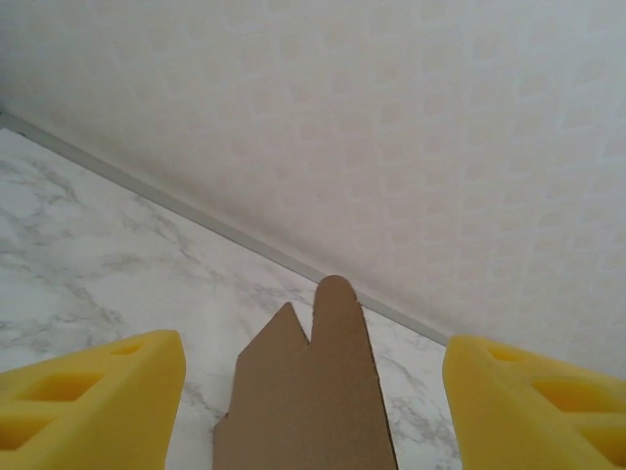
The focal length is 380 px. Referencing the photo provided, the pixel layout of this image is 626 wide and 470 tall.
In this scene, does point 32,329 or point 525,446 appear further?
point 32,329

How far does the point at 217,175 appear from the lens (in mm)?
524

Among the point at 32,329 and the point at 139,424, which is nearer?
the point at 139,424

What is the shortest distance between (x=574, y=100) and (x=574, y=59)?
43 mm

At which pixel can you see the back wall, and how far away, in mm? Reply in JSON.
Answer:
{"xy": [440, 147], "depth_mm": 444}

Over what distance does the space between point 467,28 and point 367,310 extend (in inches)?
15.78

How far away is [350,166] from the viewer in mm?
481

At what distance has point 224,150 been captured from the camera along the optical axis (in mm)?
494

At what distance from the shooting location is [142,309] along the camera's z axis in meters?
0.42

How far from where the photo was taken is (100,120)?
0.49 meters

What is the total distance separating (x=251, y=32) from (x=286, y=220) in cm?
25.3

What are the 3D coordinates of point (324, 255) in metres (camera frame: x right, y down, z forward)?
(0.019, 0.034, 0.598)

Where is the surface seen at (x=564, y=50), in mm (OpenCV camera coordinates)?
(239, -173, 358)

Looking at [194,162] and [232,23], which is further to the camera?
[194,162]

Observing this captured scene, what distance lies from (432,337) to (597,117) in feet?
1.31

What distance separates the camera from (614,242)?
49.6 centimetres

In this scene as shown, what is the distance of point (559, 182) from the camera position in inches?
17.71

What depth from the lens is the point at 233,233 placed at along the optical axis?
1.847 ft
